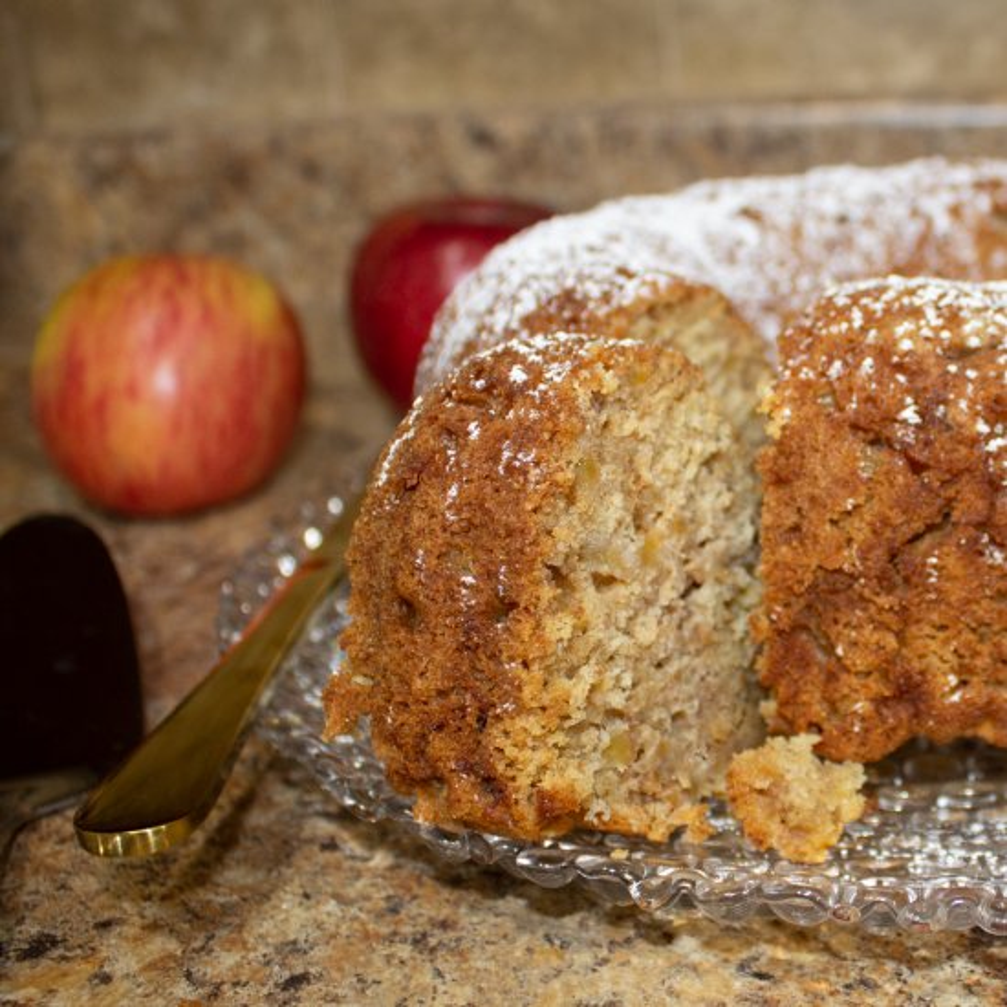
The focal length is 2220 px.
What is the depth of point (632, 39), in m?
0.73
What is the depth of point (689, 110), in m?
0.71
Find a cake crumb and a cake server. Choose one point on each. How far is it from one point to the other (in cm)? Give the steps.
Cake crumb: pixel (793, 797), depth ≈ 42.9 cm
Cake server: pixel (205, 724), depth ≈ 45.1 cm
Gap across the image ≈ 11.7 cm
Depth gap = 45.1 - 42.9 = 2.2 cm
Distance = sqrt(gap across the image^2 + depth gap^2) = sqrt(11.7^2 + 2.2^2) = 11.9 cm
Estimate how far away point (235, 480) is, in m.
0.65
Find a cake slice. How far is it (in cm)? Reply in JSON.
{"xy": [557, 594], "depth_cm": 41.4}
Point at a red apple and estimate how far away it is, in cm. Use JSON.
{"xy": [167, 383], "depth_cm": 62.6}
